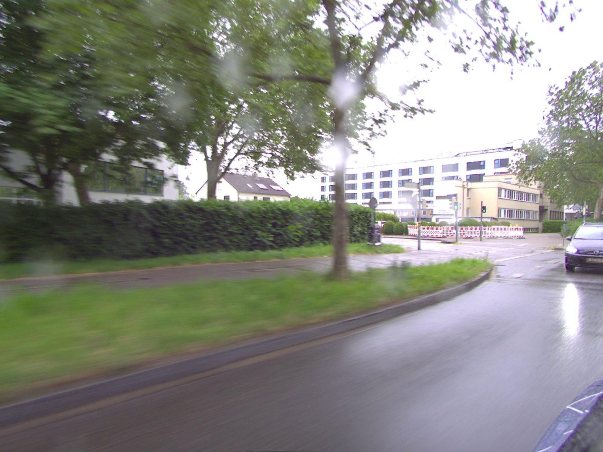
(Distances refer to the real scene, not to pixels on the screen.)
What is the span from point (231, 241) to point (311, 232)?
4692 mm

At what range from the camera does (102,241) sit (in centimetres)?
1310

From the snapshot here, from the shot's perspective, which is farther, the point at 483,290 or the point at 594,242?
the point at 594,242

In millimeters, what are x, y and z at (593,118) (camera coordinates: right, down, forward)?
(28407, -10094, 38360)

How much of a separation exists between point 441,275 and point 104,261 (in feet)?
31.1

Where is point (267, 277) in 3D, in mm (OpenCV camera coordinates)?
(-804, 1143, 8683)

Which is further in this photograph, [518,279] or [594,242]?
[594,242]

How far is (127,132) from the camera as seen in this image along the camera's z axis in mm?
10894

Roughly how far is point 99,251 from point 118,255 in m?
0.64

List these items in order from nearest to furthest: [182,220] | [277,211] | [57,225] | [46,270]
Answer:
[46,270], [57,225], [182,220], [277,211]

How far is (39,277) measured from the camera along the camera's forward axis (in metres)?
8.74

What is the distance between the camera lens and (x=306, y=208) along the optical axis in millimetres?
19523

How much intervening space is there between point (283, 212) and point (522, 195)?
55.2m

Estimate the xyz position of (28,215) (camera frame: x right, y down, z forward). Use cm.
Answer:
(-897, -34, 1172)

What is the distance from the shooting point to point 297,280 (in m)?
7.93

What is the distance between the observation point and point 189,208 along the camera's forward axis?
1561 centimetres

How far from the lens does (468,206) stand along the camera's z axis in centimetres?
5562

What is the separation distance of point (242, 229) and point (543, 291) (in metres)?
11.5

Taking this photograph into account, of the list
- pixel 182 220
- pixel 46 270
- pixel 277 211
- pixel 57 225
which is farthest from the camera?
pixel 277 211

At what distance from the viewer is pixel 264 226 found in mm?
17511

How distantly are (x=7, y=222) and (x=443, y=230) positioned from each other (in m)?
33.4

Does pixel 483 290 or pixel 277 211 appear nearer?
pixel 483 290

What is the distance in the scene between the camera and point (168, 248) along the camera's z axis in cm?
1464
